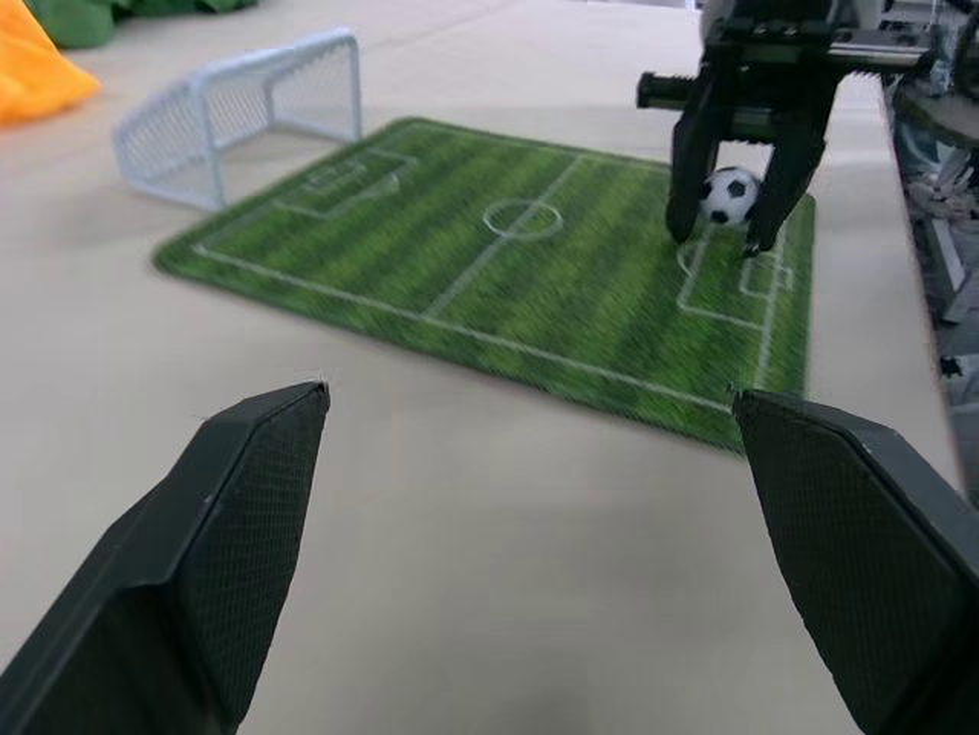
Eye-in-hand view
I want to know how far the ball is from the camera. [centimetres] Digits only. Answer: 23.5
Give me the width of the ball, please. [centimetres] Digits only. Answer: 2.0
